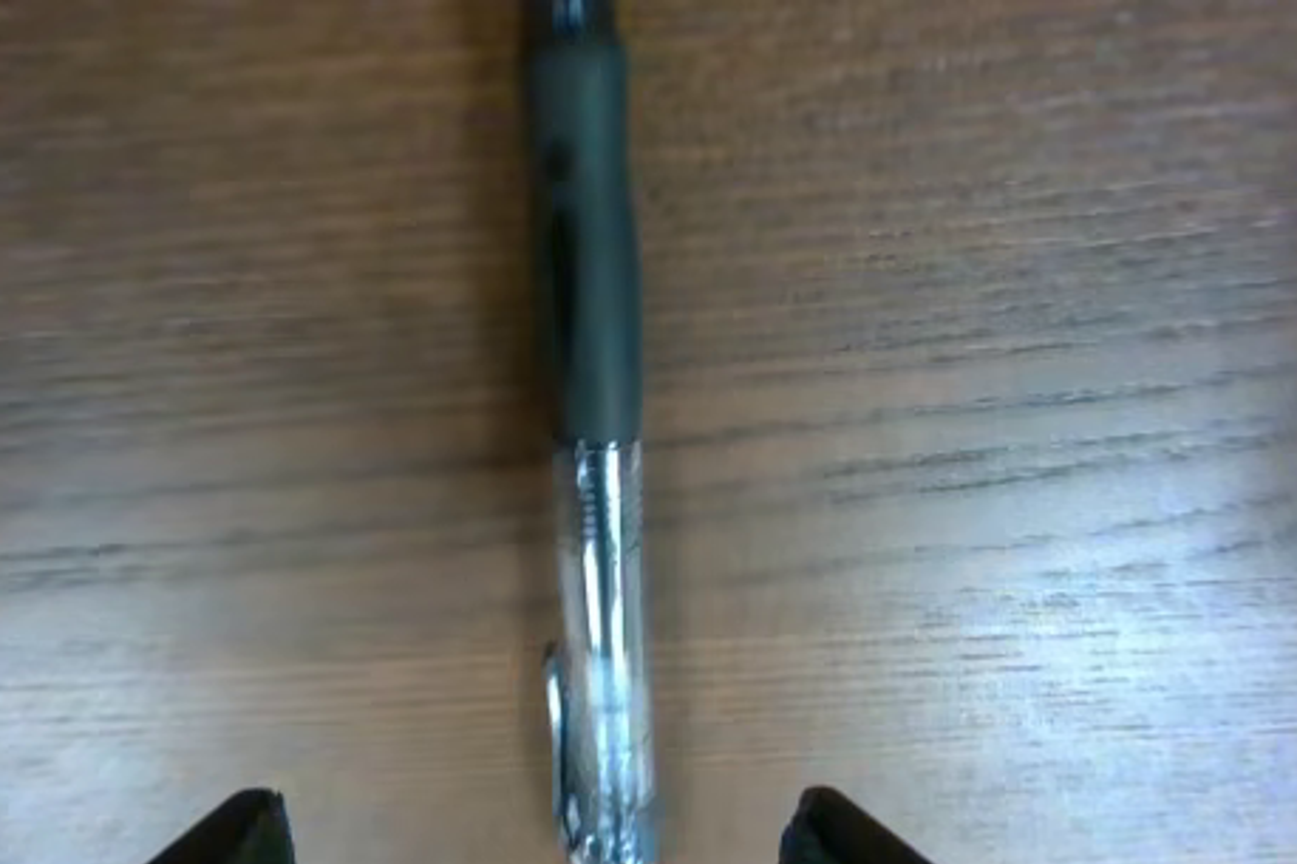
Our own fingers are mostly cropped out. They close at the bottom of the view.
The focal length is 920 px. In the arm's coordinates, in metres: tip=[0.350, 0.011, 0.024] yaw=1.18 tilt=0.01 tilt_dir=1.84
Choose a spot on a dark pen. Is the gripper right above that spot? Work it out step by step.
Dark pen: at (587, 253)
Where the gripper would land: (545, 653)
Gap right in the picture ~ 0.003 m
Gap up in the picture ~ 0.055 m
Picture right, in the arm's axes = (cos(yaw), sin(yaw)) = (cos(1.18), sin(1.18)) = (0.381, 0.925)
Picture up, in the arm's axes = (-sin(yaw), cos(yaw)) = (-0.925, 0.381)
Move = gap right * picture right + gap up * picture up = 0.003 * (0.381, 0.925) + 0.055 * (-0.925, 0.381) = (-0.050, 0.024) m
Goal = tip + move = (0.350, 0.011) + (-0.050, 0.024) = (0.300, 0.035) m
Length of the move = sqrt((-0.050)**2 + 0.024**2) = 0.055 m
Lined up (within 0.02 m)? 0.055 >= 0.02, so no
